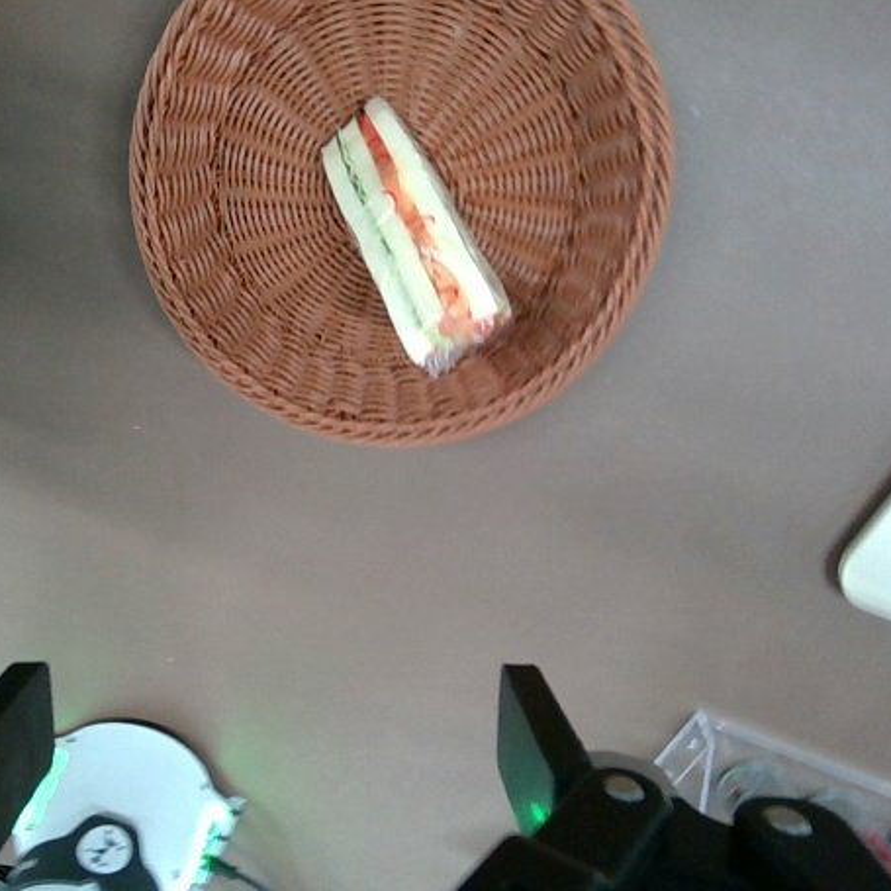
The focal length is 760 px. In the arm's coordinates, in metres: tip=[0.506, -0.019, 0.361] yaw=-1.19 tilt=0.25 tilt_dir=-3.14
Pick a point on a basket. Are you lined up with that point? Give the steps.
Basket: at (510, 57)
Spot straight below the gripper: (365, 301)
Gap right in the picture ~ 0.079 m
Gap up in the picture ~ 0.139 m
Picture right, in the arm's axes = (cos(yaw), sin(yaw)) = (cos(-1.19), sin(-1.19)) = (0.372, -0.928)
Picture up, in the arm's axes = (-sin(yaw), cos(yaw)) = (0.928, 0.372)
Move = gap right * picture right + gap up * picture up = 0.079 * (0.372, -0.928) + 0.139 * (0.928, 0.372) = (0.158, -0.022) m
Goal = tip + move = (0.506, -0.019) + (0.158, -0.022) = (0.664, -0.041) m
Length of the move = sqrt(0.158**2 + (-0.022)**2) = 0.160 m
Lined up (within 0.02 m)? 0.160 >= 0.02, so no
